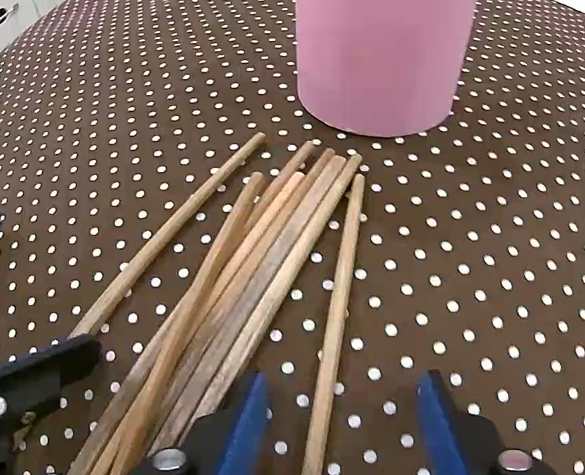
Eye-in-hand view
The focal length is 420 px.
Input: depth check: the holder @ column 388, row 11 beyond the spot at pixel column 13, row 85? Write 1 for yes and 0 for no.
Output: 0
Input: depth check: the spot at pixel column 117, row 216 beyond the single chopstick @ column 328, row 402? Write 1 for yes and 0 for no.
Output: 1
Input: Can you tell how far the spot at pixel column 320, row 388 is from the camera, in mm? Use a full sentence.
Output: The camera is separated from the spot at pixel column 320, row 388 by 120 mm.
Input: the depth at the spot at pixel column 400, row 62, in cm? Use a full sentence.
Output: The camera is separated from the spot at pixel column 400, row 62 by 15.4 cm.
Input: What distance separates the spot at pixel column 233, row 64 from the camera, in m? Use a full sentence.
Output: The spot at pixel column 233, row 64 appears at a camera distance of 0.231 m.
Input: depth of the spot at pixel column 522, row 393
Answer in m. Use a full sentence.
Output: Relative to the camera, the spot at pixel column 522, row 393 sits at a depth of 0.113 m.
